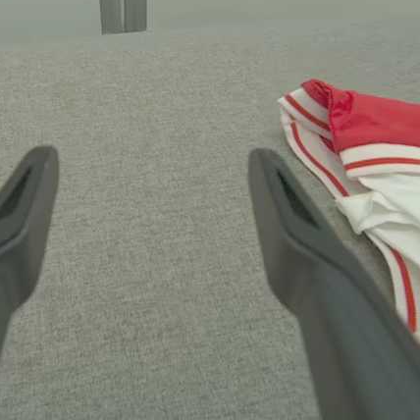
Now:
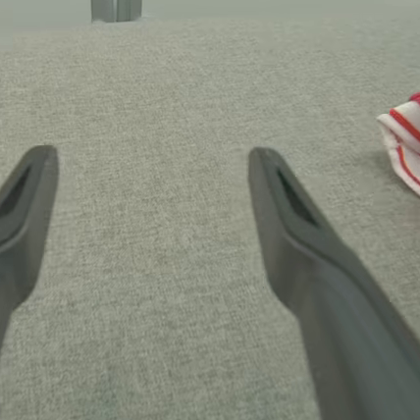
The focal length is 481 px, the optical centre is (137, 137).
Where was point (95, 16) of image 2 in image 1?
[105, 26]
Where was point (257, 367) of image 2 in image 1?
[210, 256]
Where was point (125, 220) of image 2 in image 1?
[122, 169]
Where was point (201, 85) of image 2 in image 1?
[185, 78]
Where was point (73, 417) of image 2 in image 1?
[84, 283]
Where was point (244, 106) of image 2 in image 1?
[218, 92]
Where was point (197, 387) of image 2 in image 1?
[168, 267]
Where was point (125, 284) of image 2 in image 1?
[120, 208]
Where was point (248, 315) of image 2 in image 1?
[207, 226]
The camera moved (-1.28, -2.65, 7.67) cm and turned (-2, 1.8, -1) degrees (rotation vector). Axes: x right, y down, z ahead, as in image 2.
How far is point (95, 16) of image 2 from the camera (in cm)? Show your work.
Match in image 1: (105, 26)
Lens distortion: small
Corrected for the turn = (105, 26) rotated by (2, -1.8, 1) degrees = (92, 7)
Parallax in y = 7 - 16 = -9 px, too small to triangulate
Depth ≈ 71.2 cm
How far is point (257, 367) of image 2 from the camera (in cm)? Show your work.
Match in image 1: (210, 256)
Lens distortion: small
Corrected for the turn = (210, 256) rotated by (2, -1.8, 1) degrees = (192, 239)
Parallax in y = 239 - 367 = -128 px
Pixels from centre = 239 - 137 = 102 px
Depth = (focal length * move down - pixels from centre * move ahead) / parallax = (481 * (-2.65) - 102 * 7.67) / (-128) = (-1274.65 - 782.34) / (-128) = -2056.99 / (-128) = 16.1 cm
